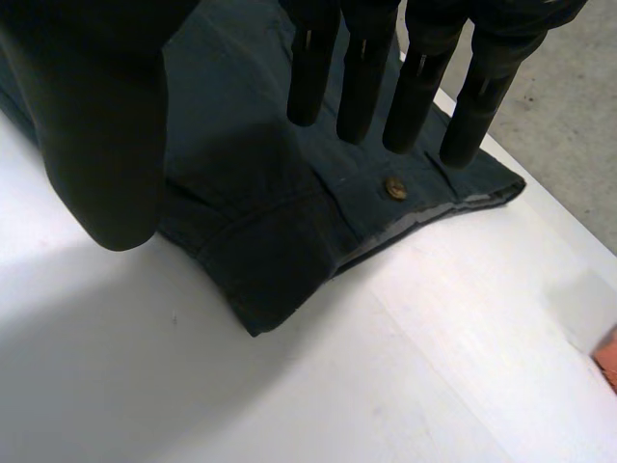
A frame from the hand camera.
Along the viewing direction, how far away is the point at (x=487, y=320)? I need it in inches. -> Roughly 9.7 inches.
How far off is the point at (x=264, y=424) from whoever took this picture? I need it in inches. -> Roughly 5.3 inches.
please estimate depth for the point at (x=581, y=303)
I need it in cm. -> Roughly 35.5 centimeters.
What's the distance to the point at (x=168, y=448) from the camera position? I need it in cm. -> Roughly 11.6 centimeters.
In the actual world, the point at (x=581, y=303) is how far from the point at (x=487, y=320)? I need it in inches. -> Roughly 7.1 inches.
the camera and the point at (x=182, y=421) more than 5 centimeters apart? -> Yes.
